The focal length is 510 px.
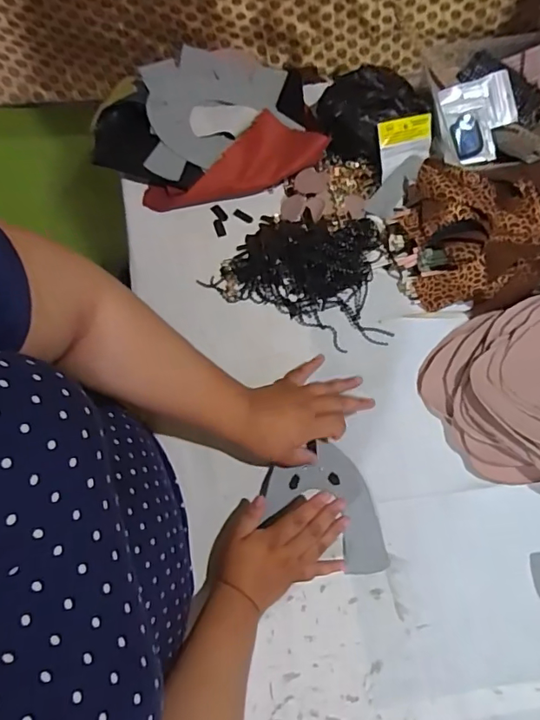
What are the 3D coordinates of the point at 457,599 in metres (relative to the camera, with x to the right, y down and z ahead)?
(0.224, 0.286, 0.602)

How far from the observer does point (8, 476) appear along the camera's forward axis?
25.1 cm

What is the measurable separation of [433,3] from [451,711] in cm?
94.5

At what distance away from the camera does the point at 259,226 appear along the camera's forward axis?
0.707 m

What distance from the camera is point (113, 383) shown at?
475 millimetres

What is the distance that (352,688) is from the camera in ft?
1.906

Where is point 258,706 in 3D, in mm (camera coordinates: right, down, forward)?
(-13, 392, 571)

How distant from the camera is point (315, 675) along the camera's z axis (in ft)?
1.915

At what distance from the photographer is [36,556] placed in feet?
0.846

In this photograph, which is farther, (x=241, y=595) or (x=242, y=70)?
(x=242, y=70)

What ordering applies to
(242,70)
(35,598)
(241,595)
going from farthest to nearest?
(242,70) → (241,595) → (35,598)

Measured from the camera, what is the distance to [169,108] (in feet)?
2.340

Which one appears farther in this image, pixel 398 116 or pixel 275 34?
pixel 275 34

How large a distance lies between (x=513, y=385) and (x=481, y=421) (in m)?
0.060

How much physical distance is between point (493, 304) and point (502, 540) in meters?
0.300

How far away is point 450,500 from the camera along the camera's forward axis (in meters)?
0.625

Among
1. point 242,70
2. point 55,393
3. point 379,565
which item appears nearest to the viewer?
point 55,393

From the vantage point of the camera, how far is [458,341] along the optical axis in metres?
0.668

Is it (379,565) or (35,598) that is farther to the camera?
(379,565)

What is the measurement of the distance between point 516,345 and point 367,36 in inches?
21.18

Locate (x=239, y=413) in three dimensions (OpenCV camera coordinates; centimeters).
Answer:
(-3.4, 5.9, 55.6)

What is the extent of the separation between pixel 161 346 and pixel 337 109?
418 millimetres

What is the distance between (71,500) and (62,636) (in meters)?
0.068
